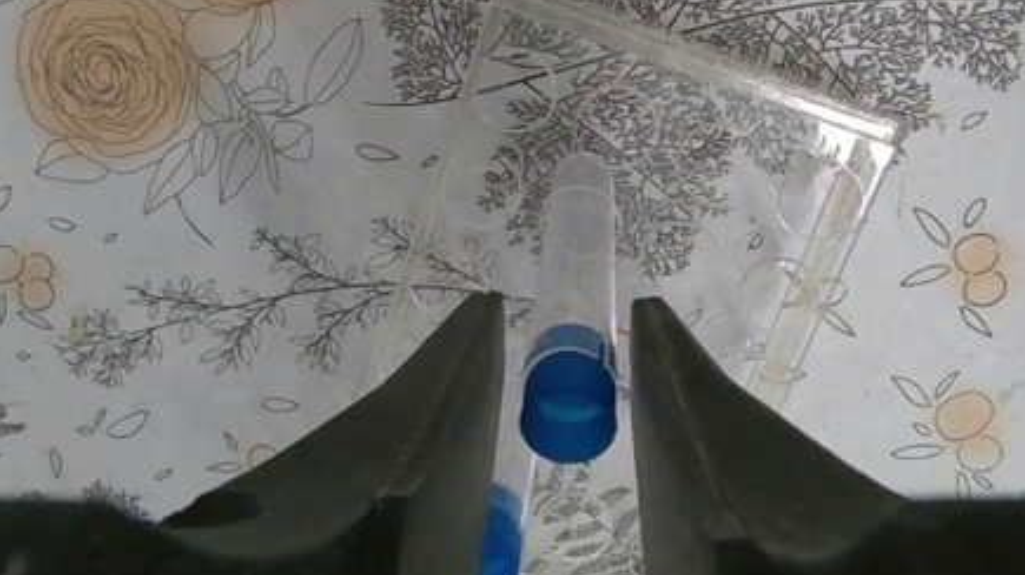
With the gripper opened to 0.92 inches, will the blue cap at (573, 387) fit between the fingers? yes
Quick one: depth of the blue cap at (573, 387)? Roughly is fine. I'd say 5 inches.
